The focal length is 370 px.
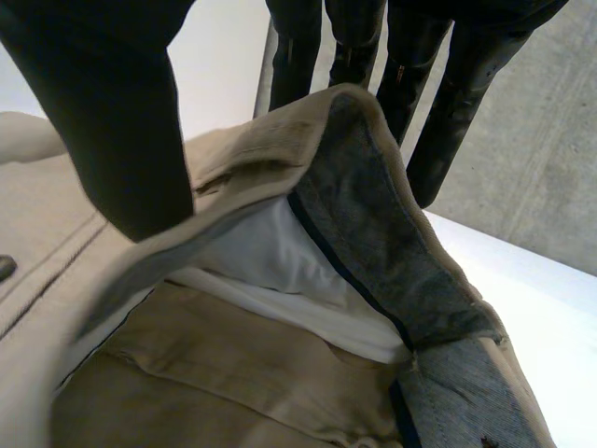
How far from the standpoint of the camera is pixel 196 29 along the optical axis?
662mm

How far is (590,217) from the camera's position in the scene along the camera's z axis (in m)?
0.476

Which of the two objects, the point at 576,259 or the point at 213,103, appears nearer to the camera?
the point at 576,259

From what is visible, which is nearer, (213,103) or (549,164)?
(549,164)

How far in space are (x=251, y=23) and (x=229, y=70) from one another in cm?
10.5

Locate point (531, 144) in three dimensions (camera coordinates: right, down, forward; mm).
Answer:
(330, -107, 509)

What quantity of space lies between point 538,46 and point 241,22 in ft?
1.700

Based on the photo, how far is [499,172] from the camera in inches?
21.23

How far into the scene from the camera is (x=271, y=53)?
31.42 inches

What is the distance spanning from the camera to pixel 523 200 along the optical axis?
524mm

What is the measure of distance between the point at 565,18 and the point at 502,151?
178 mm

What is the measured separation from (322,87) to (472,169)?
32.9 centimetres

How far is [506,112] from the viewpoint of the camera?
524mm

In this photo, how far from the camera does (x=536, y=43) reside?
1.609 ft

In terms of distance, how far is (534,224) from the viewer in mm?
518

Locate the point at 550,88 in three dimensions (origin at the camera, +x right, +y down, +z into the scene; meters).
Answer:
(0.342, -0.178, 0.487)
